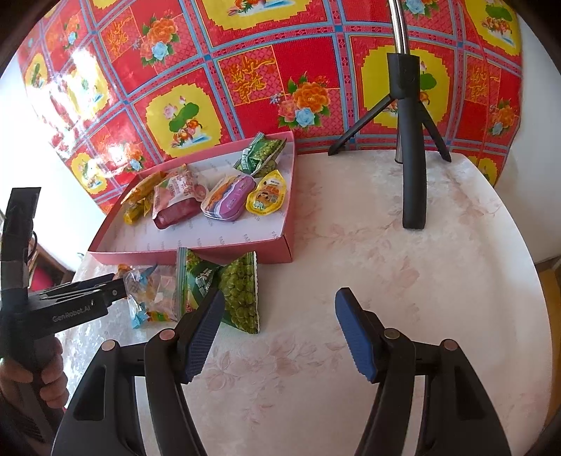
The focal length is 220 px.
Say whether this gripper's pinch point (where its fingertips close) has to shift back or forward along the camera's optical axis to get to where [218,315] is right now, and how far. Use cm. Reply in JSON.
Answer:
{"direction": "back", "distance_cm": 2.6}

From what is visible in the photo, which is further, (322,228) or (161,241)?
(161,241)

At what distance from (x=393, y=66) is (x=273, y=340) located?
0.239m

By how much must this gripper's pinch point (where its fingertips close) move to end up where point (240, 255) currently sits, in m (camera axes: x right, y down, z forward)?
(-0.032, -0.021, 0.029)

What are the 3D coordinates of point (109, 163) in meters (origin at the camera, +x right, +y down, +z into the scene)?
(-0.330, -0.136, 0.297)

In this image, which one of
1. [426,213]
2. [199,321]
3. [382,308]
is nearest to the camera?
[199,321]

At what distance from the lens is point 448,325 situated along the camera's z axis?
10.5 cm

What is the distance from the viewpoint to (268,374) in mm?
119

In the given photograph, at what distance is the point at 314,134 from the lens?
0.249m

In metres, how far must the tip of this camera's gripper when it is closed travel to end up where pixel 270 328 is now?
0.032

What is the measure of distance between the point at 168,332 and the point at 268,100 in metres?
0.248

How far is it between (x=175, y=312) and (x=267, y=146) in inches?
7.68

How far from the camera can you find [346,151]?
0.835ft

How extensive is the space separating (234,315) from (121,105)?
33.1 cm

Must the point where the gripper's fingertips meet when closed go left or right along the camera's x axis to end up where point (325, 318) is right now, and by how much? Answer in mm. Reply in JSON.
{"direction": "right", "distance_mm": 28}

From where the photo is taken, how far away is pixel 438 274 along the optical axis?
0.130m

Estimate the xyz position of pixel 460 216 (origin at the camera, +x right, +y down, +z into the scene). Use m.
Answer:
(0.169, -0.017, 0.151)

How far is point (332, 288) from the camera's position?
0.486 feet

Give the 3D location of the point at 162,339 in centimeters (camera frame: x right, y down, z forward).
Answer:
(-4.7, 4.1, 6.7)

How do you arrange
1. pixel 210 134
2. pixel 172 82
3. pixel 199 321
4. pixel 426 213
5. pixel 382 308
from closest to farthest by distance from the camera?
pixel 199 321, pixel 382 308, pixel 426 213, pixel 172 82, pixel 210 134

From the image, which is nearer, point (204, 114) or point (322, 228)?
point (322, 228)

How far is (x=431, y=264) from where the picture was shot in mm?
137

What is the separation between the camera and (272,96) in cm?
21.5

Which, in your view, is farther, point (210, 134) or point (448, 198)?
point (210, 134)

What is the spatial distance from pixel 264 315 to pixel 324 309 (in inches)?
1.70

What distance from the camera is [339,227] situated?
0.597 feet

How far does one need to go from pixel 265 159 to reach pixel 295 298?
0.154 metres
